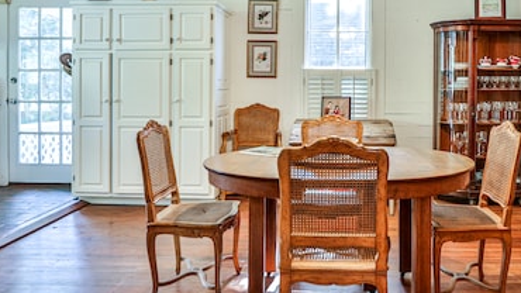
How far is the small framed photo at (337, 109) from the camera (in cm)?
510.9
